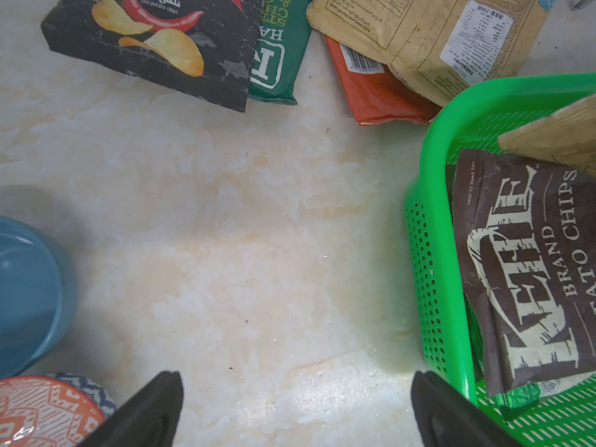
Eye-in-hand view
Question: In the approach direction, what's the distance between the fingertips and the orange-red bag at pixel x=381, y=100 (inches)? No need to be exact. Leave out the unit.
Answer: 8

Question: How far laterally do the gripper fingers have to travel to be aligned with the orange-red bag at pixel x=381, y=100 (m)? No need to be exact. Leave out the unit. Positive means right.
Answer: 0.09

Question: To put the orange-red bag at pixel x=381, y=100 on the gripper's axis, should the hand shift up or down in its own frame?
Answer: up

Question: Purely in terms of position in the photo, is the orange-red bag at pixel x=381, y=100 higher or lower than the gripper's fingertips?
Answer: higher

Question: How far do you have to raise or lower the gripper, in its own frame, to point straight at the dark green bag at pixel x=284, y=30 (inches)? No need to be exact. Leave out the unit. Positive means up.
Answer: 6

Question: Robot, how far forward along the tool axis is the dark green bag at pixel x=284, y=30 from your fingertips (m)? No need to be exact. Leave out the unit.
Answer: 0.24

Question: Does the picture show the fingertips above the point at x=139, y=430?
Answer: yes

